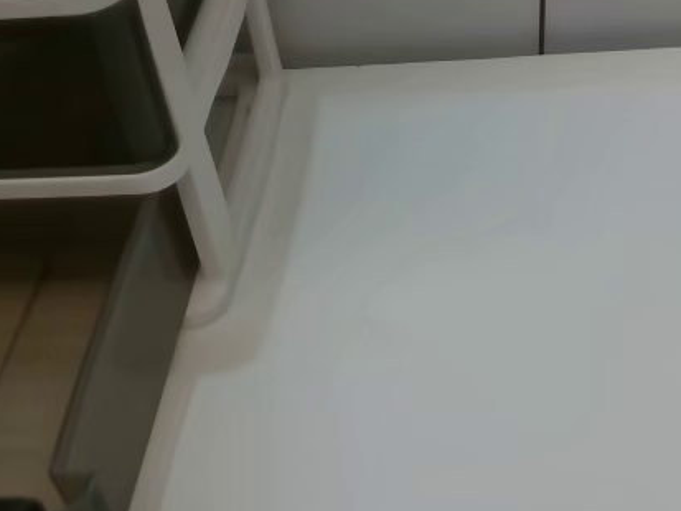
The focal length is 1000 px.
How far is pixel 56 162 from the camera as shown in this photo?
467mm

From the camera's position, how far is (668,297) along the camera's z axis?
0.506 meters

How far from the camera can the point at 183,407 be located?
1.609ft

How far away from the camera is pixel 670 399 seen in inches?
18.20

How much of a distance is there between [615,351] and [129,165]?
24.7 cm

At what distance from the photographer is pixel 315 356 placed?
504 millimetres

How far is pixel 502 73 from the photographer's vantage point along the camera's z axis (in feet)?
2.163

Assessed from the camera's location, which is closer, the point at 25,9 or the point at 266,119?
the point at 25,9

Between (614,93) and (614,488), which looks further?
(614,93)

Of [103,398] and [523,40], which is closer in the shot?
[103,398]

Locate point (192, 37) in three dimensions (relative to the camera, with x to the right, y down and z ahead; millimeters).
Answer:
(-75, -112, 528)

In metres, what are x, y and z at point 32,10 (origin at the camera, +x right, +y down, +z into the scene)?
(-0.118, -0.094, 0.404)

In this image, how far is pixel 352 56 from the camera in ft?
2.365

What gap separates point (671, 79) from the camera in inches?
25.01

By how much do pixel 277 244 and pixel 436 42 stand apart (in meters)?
0.226

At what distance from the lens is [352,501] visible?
0.444 m

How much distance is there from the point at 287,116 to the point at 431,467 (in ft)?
0.921

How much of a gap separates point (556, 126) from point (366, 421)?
244 mm

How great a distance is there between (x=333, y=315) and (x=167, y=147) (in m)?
0.124

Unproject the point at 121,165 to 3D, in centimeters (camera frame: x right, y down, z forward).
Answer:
(-9.8, -4.0, 46.3)

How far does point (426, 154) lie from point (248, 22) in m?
0.151
